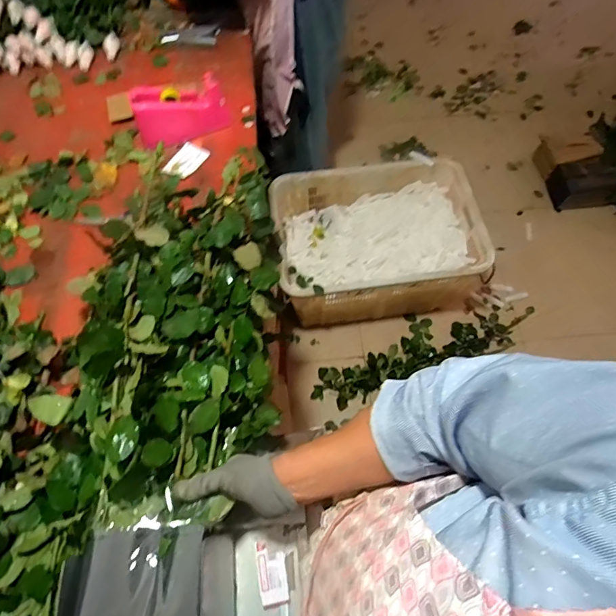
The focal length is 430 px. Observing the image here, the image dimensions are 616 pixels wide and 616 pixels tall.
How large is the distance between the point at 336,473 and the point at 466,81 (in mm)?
2482

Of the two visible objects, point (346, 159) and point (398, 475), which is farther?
point (346, 159)

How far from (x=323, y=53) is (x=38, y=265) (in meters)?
0.930

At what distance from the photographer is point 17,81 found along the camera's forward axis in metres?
1.092

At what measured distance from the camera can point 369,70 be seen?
229.1cm

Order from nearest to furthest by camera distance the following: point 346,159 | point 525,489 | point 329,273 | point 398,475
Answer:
point 525,489, point 398,475, point 329,273, point 346,159

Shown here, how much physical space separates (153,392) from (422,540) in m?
0.440

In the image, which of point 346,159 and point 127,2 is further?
point 346,159

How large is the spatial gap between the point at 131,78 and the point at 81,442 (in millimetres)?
912

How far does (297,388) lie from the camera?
1.565 m

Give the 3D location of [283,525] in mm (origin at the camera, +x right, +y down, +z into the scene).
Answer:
(-34, 313, 624)

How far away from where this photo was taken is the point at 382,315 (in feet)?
5.338

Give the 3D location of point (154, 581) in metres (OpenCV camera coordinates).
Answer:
(-0.169, 0.301, 0.484)

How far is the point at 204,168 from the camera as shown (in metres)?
0.969

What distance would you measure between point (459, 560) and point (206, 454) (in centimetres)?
38.9

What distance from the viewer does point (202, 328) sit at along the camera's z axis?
620mm

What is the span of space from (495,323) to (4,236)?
61.90 inches

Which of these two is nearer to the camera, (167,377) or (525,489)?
(525,489)

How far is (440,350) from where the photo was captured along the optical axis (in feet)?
5.317

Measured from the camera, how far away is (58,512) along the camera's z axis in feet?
1.909

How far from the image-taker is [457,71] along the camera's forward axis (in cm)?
232.1

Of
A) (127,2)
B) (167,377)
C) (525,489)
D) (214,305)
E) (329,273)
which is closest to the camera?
(525,489)

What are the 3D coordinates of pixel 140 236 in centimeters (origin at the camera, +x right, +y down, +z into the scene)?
(-25.6, -11.1, 66.2)
